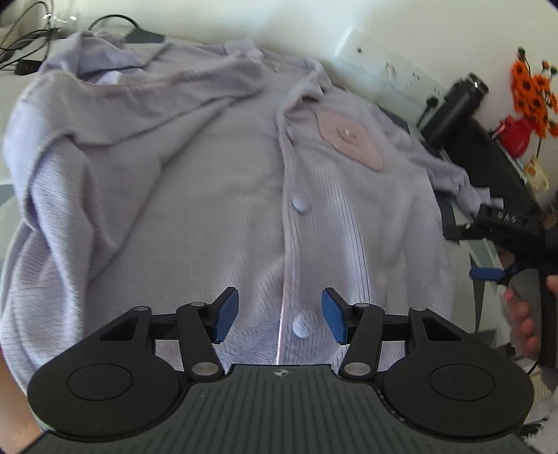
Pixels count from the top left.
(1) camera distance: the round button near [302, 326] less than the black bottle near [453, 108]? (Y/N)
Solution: Y
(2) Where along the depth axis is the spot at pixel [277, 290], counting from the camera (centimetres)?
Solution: 20.0 centimetres
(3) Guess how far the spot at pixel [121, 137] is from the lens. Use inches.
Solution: 7.9 inches
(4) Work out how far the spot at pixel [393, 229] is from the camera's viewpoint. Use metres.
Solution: 0.300 metres
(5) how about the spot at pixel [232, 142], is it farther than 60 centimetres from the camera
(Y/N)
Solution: N
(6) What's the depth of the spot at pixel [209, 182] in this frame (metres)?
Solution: 0.235 metres
